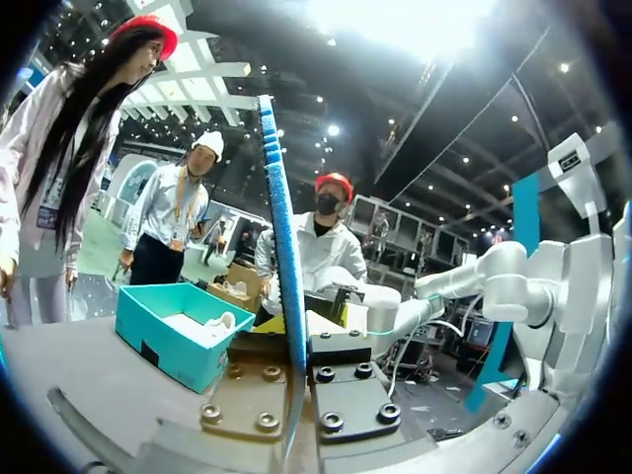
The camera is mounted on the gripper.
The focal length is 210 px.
Tell me how far into the scene the spot at (325, 81) sits, measured from the camera. (in meters) Number only. 3.73
I'm trying to tell which is farther from the camera, the spot at (360, 175) or the spot at (194, 276). spot at (360, 175)
From where the camera stands, is the spot at (174, 245) or the spot at (242, 235) closer? spot at (174, 245)
How far is the spot at (413, 90) from me, looking through this camera in meters? Number only. 3.10
Range to the spot at (246, 215) in meters? Number only. 6.15
